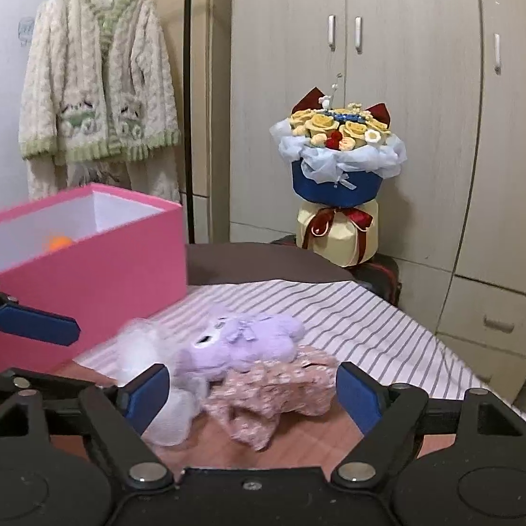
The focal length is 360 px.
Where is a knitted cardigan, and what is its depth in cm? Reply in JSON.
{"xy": [95, 102], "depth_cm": 91.1}
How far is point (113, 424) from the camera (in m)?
0.072
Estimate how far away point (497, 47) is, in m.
0.527
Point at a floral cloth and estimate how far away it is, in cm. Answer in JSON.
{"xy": [280, 387], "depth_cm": 21.1}
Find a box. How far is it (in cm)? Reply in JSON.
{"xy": [95, 278], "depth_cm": 29.7}
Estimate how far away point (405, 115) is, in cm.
73.7
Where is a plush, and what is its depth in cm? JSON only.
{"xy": [247, 339], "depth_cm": 25.9}
